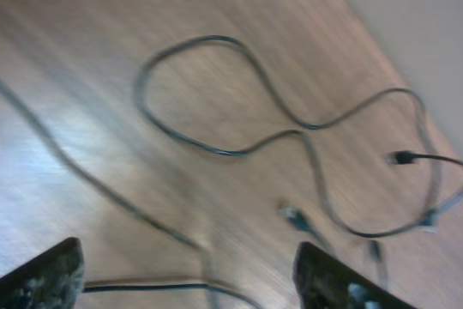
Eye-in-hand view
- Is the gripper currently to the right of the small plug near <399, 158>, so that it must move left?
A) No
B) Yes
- A
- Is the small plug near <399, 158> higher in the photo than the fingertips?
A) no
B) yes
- B
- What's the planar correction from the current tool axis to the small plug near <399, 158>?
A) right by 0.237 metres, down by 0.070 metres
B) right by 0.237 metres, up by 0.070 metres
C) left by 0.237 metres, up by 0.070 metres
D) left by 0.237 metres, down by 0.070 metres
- A
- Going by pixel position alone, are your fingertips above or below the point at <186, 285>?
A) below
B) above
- B
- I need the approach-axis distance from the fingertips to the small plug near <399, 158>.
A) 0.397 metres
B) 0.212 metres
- B
